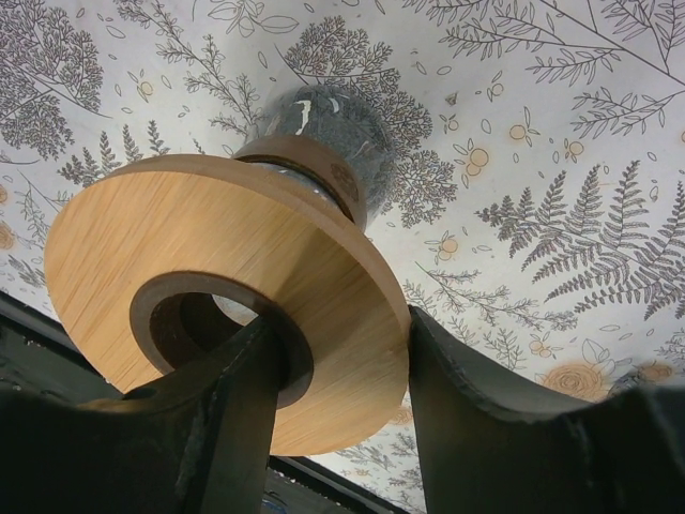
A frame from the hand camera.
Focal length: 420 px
So how far away from us is the spot at <96, 483> in this picture? Roughly is fine.
Answer: Roughly 5 cm
The spot at <271, 396> is how far from the camera? Roughly is fine.
Answer: Roughly 12 cm
What distance separates the spot at <163, 251> from the camera? Roughly is fine.
Answer: Roughly 12 cm
Please estimate how far the spot at <163, 251> lies from the spot at <96, 483>. Roughly is fine.
Answer: Roughly 8 cm
Tell me the distance from the viewpoint to the spot at <515, 43>. Roughly is fine.
Answer: Roughly 21 cm
How much more depth does the spot at <348, 56> have than the spot at <104, 323>? Roughly is fine.
Answer: Roughly 8 cm
Estimate the distance that separates the spot at <271, 396> and the spot at <515, 43>. Roughly is fine.
Answer: Roughly 21 cm
Check whether the distance from the camera to the spot at <249, 298> exceeds 5 cm. Yes or no?
Answer: Yes
